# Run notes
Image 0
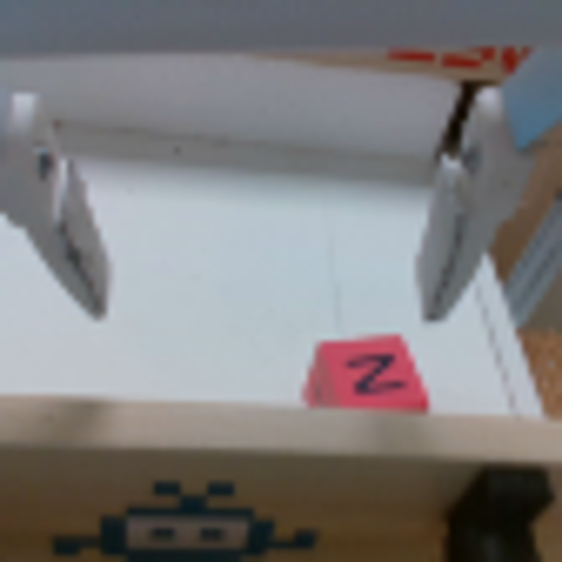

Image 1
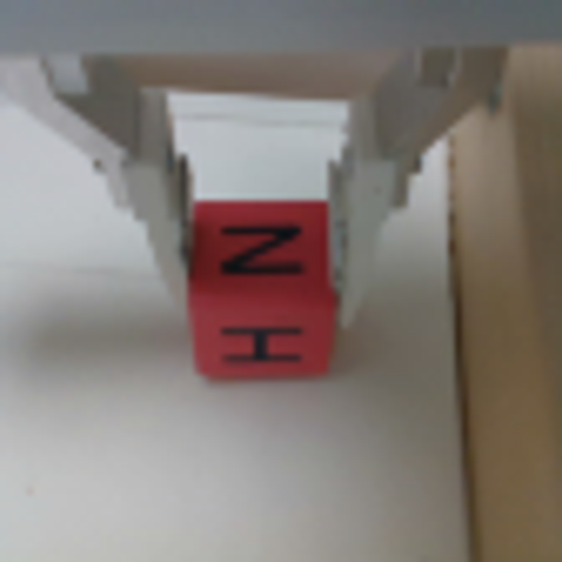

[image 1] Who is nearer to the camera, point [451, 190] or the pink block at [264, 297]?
The pink block at [264, 297]
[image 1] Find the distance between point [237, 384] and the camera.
197 mm
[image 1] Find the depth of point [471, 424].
185 mm
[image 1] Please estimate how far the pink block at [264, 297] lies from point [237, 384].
27 mm
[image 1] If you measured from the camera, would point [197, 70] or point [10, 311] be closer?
Point [10, 311]
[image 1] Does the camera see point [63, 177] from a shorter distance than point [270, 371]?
No
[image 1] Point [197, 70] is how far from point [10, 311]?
255 mm
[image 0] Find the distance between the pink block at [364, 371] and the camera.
266 mm
